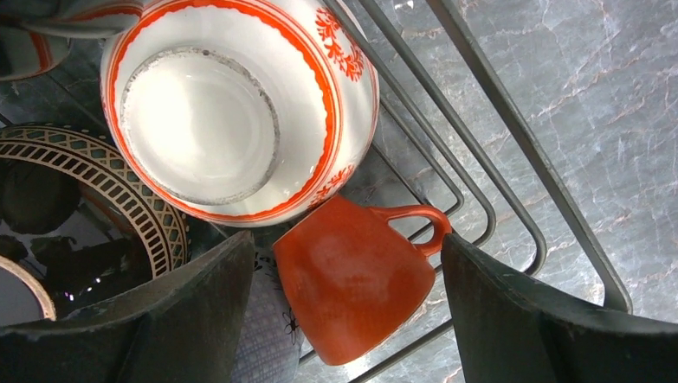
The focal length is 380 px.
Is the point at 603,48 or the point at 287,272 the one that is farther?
the point at 603,48

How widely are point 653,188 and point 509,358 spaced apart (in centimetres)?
19.8

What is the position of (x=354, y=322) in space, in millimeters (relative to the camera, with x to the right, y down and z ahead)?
(6, 50, 143)

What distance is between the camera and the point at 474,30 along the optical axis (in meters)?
0.179

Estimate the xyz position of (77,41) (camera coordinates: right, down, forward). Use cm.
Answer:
(-12.3, -7.1, 18.0)

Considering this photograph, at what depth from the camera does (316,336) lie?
5.89 inches

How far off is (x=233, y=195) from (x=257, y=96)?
0.114 ft

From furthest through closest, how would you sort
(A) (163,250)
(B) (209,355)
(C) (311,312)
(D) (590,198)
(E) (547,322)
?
(D) (590,198) > (A) (163,250) > (C) (311,312) > (B) (209,355) > (E) (547,322)

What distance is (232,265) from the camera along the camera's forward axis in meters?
0.122

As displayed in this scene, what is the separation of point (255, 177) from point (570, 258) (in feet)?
0.686

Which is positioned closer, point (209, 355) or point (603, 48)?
point (209, 355)

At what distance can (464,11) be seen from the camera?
0.176 meters

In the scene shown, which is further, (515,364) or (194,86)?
(194,86)

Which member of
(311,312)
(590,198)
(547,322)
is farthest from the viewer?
(590,198)

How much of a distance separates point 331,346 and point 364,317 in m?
0.018

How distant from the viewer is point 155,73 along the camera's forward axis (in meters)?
0.106

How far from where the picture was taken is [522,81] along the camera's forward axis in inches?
7.40

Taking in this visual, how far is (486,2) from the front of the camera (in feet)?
0.571

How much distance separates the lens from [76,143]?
16.0 cm

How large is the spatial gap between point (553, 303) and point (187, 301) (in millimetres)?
82

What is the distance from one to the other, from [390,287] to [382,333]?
1.8 cm

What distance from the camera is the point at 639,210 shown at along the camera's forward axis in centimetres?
21.6

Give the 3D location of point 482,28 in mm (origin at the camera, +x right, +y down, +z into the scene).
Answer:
(70, -79, 178)
